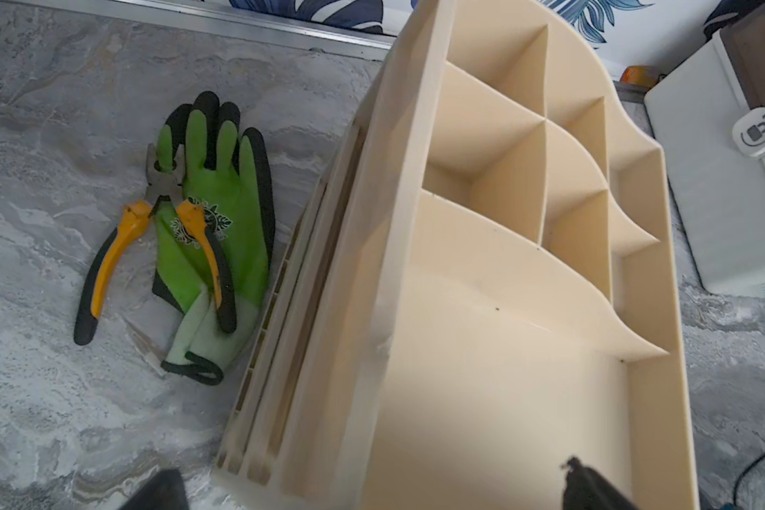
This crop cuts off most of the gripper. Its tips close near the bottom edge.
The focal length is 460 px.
gap fingertips the green glove @ <215, 216>:
33.6 centimeters
